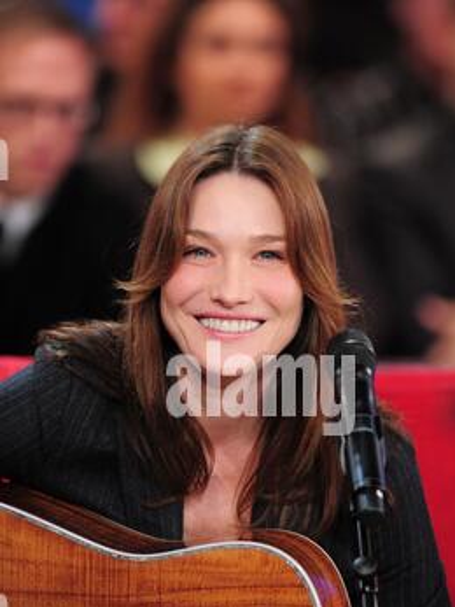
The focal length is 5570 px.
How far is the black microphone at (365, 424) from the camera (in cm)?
464.3
